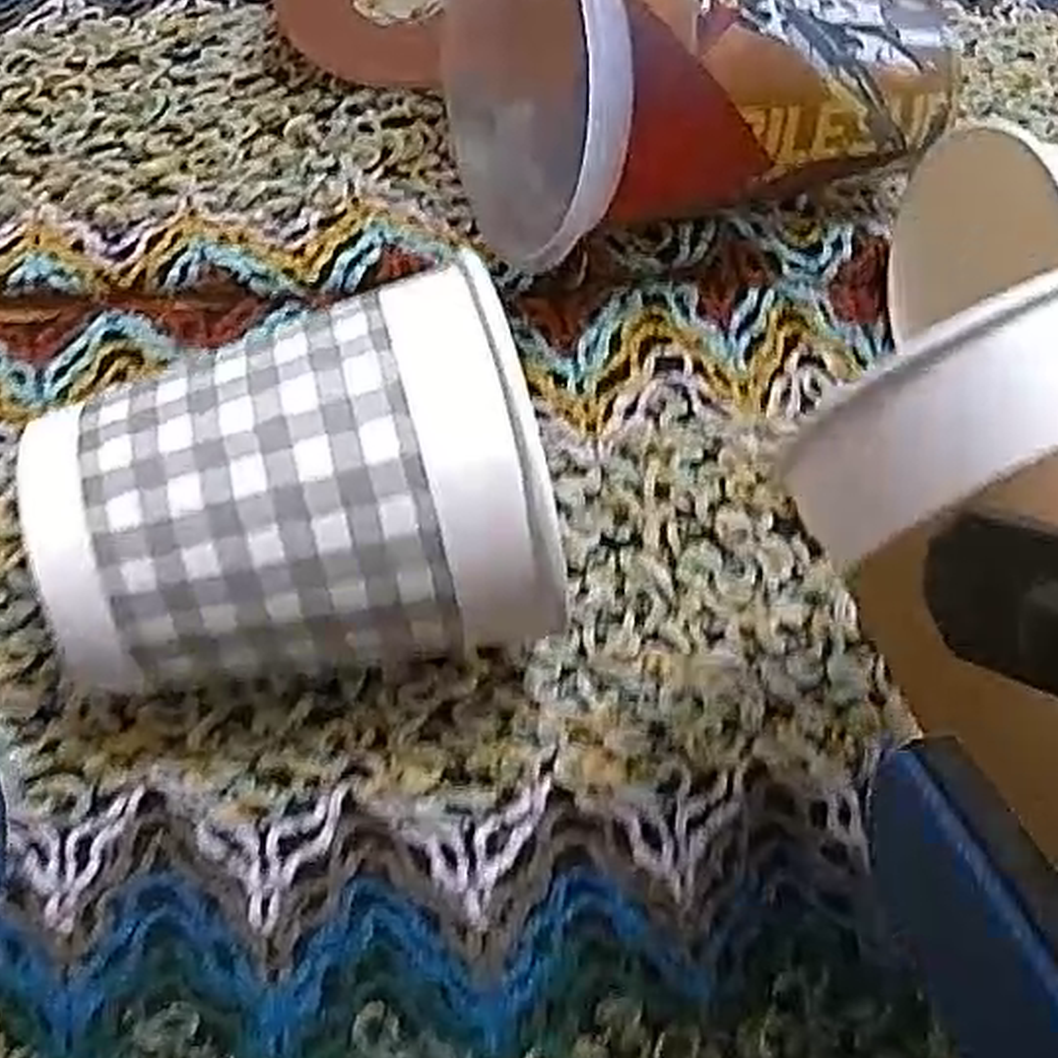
Prompt: In normalised coordinates running from -1 at the left edge to +1 at the right edge, is the white cup at <1005, 207>'s horizontal coordinate negative or positive?
Response: positive

Prompt: To make the white cup at <1005, 207>'s bounding box enclose the grey checked paper cup at <326, 491> as well, do you extend it on the right or left side?
Response: left

Prompt: Going from the bottom of the image toward the top, which do you get to later: the white cup at <1005, 207> or the grey checked paper cup at <326, 491>?
Response: the white cup

